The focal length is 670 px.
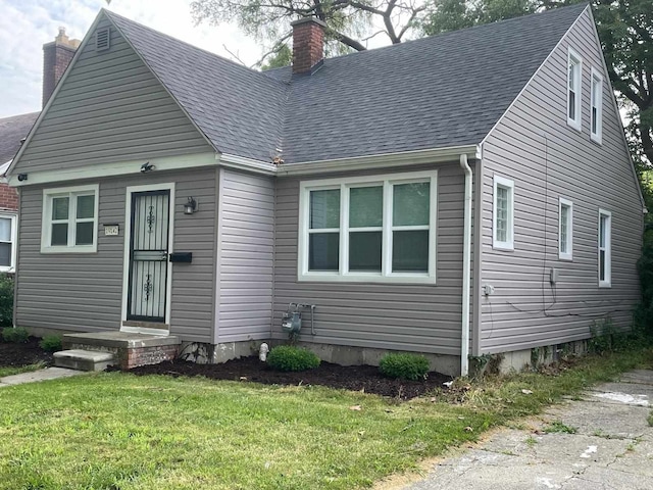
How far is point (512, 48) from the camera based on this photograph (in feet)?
37.6

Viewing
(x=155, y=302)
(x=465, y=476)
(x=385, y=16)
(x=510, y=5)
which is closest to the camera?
(x=465, y=476)

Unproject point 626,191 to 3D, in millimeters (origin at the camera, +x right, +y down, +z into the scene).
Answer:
(6661, -1187, 14859)

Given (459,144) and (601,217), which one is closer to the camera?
(459,144)

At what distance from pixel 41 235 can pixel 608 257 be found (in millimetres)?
11182

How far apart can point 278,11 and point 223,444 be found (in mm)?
23734

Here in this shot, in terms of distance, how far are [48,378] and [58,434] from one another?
3.69 meters

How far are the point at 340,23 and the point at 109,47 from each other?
53.8 ft

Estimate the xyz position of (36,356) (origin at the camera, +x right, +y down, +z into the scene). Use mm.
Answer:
(-4611, 1775, 10648)

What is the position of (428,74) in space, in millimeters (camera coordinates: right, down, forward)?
(1807, -3041, 11930)

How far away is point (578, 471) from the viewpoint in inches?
203

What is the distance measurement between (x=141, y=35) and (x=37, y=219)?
4.00 m

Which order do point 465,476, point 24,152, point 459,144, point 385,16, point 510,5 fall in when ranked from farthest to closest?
point 385,16 > point 510,5 > point 24,152 > point 459,144 > point 465,476

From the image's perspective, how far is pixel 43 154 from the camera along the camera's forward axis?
1234cm

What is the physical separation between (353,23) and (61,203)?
17.4 meters

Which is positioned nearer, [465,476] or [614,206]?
[465,476]

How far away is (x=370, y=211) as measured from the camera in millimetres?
9969

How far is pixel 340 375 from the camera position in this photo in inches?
360

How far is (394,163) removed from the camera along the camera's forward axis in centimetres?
948

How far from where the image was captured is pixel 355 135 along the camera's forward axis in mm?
10539

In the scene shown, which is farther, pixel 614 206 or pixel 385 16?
pixel 385 16

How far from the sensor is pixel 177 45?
12305 millimetres

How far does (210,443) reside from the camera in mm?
5375
